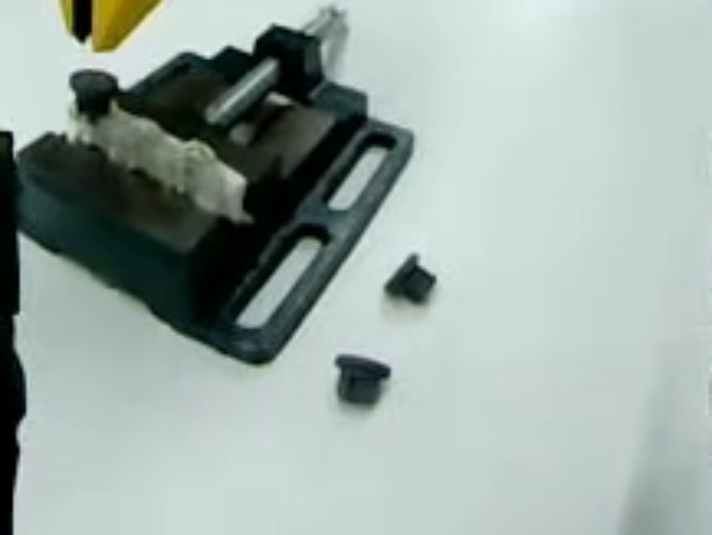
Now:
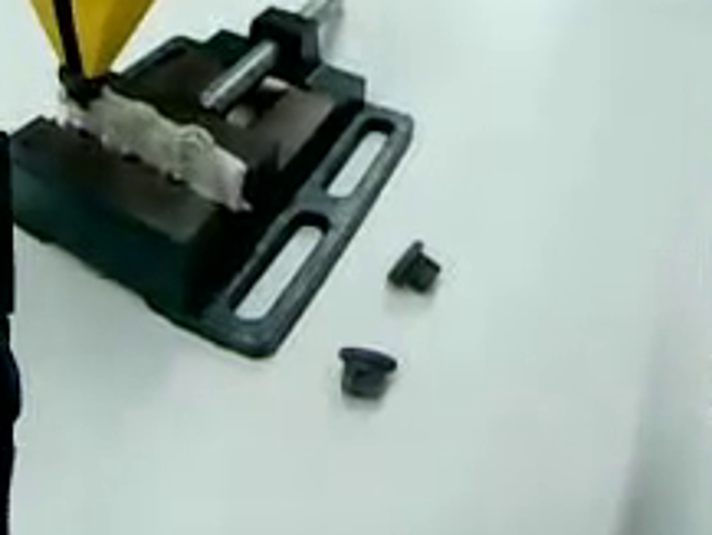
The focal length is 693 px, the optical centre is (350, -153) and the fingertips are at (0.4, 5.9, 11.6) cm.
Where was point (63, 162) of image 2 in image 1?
[72, 177]
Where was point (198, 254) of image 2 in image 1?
[200, 264]
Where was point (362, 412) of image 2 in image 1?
[356, 418]
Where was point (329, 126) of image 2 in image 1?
[331, 141]
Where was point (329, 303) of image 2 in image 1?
[328, 313]
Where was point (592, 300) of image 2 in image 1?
[588, 312]
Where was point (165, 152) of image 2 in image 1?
[169, 167]
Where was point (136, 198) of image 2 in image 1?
[140, 211]
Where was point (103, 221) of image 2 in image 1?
[108, 232]
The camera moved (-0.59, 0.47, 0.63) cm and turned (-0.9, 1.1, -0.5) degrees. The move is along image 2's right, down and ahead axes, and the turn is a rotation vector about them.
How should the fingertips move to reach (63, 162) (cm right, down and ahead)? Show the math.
Same point in image 1: (72, 177)
Lens distortion: too large to triangulate
Depth by eye ≈ 20.2 cm
Right of the camera ≈ -9.7 cm
Down from the camera ≈ 10.6 cm
Offset = (right, down, depth) - fingertips = (-9.7, 10.6, 20.2) - (0.4, 5.9, 11.6) = (-10.1, 4.7, 8.6) cm
Between the fingers? no
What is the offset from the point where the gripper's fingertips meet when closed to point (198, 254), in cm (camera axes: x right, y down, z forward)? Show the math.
Same point in image 1: (200, 264)
Lens distortion: too large to triangulate
Depth by eye ≈ 18.6 cm
Right of the camera ≈ -4.8 cm
Down from the camera ≈ 12.7 cm
Offset = (right, down, depth) - fingertips = (-4.8, 12.7, 18.6) - (0.4, 5.9, 11.6) = (-5.2, 6.8, 7.0) cm
Between the fingers? no
